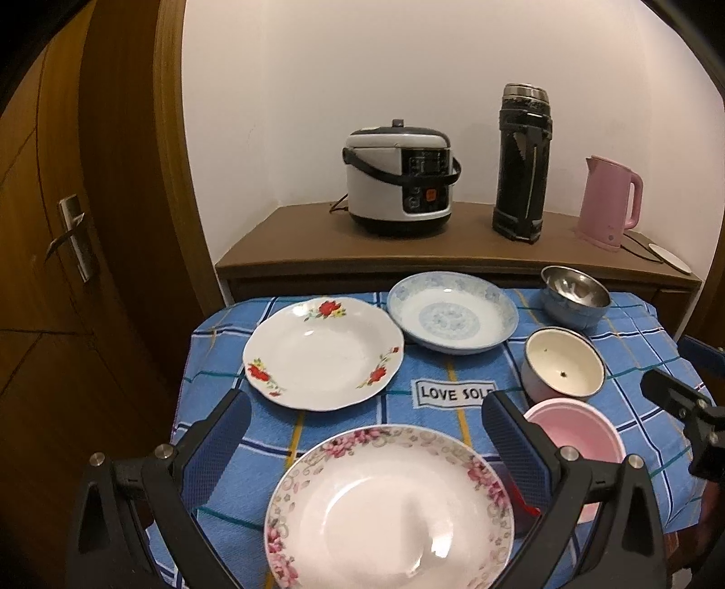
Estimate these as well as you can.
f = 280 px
The z-distance from the camera to the worktop at (218,344) is 0.318 meters.
The segment joining pixel (419,89) and the worktop at (218,344) has a length of 0.706 meters.
The depth of pixel (493,511) is 0.144 meters.
Of pixel (168,211) and pixel (384,123), the lower depth value goes to pixel (168,211).
